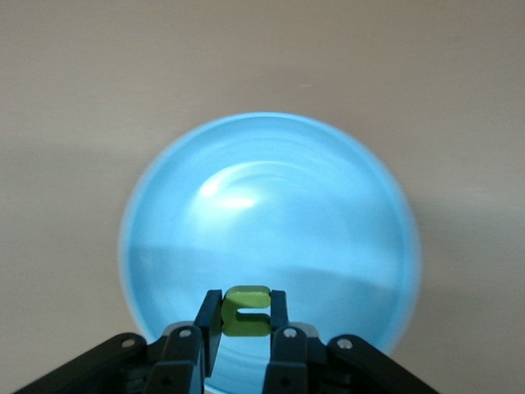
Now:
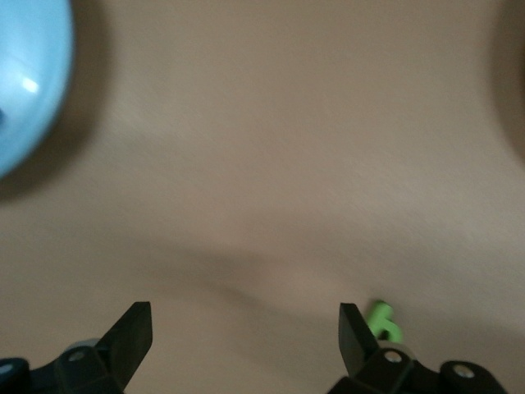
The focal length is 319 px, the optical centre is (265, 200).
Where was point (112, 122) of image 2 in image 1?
[423, 299]
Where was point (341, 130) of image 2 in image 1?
out of view
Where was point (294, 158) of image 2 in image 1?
out of view
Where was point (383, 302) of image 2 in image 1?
out of view
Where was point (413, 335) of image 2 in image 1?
out of view
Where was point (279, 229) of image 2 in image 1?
out of view
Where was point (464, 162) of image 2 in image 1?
out of view
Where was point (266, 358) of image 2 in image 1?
out of view
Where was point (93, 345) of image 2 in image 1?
on the gripper
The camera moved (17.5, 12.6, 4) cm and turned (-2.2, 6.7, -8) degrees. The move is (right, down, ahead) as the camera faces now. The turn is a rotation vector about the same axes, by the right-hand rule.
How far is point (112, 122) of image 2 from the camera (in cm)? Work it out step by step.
Same point in image 1: (423, 299)
Lens distortion: small
Corrected for the turn = (423, 299) rotated by (2.2, -6.7, 8) degrees = (364, 299)
Shift in x = 364 − 112 = 252 px
Pixels from centre = 364 − 265 = 99 px
Depth = (focal length × move right − pixels from centre × move ahead) / shift = (319 × 17.5 − 99 × 4) / 252 = (5582.5 − 396) / 252 = 5186.5 / 252 = 20.6 cm
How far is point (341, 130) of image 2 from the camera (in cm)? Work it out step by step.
Same point in image 1: out of view, so can't triangulate
Depth ≈ 20.8 cm
